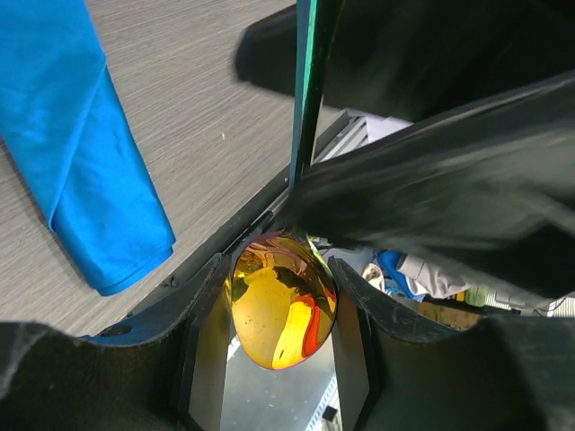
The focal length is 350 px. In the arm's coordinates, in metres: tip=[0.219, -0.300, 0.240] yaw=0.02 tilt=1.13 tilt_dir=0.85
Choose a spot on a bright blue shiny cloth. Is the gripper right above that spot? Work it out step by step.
Bright blue shiny cloth: at (65, 130)
Where the gripper would land: (54, 218)
Error right in the picture ~ 0.009 m
Error up in the picture ~ 0.065 m
Picture right, in the arm's axes = (cos(yaw), sin(yaw)) = (cos(0.02), sin(0.02)) = (1.000, 0.020)
Picture up, in the arm's axes = (-sin(yaw), cos(yaw)) = (-0.020, 1.000)
Move = error right * picture right + error up * picture up = 0.009 * (1.000, 0.020) + 0.065 * (-0.020, 1.000) = (0.008, 0.065) m
Target = tip + move = (0.219, -0.300) + (0.008, 0.065) = (0.227, -0.235) m
Distance to move = sqrt(0.008**2 + 0.065**2) = 0.065 m
Lined up (within 0.02 m)? 0.065 >= 0.02, so no
